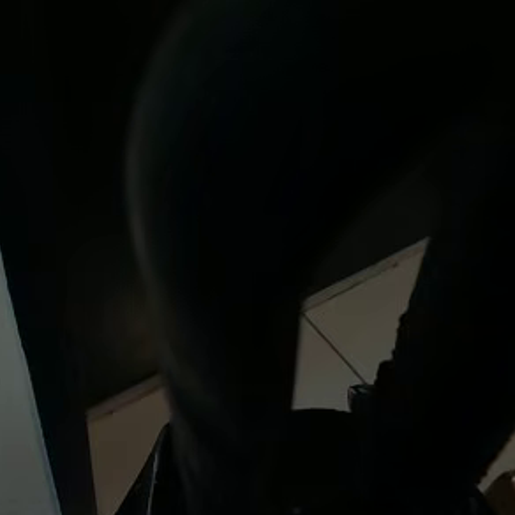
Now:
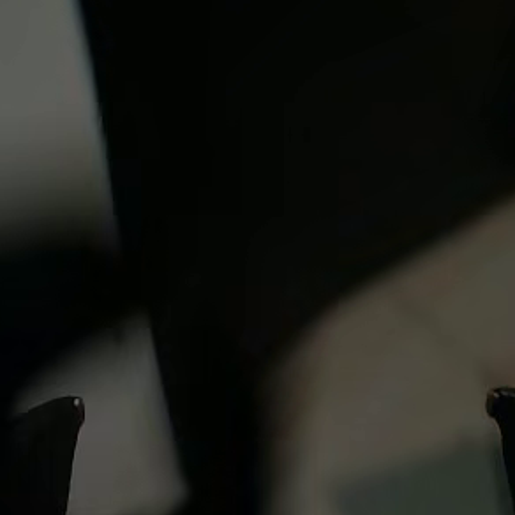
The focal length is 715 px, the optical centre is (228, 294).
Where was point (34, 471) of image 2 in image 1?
on the gripper
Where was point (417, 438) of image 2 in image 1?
hidden
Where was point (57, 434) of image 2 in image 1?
on the gripper
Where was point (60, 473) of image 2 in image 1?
on the gripper
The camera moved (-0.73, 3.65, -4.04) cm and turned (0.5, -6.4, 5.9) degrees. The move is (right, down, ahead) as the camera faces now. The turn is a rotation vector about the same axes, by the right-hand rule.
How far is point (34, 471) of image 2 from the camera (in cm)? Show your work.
In image 1: it moves with the camera, so can't triangulate
Depth by eye: about 9.3 cm
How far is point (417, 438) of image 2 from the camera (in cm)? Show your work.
In image 1: hidden, so can't triangulate
Depth by eye: about 82.8 cm
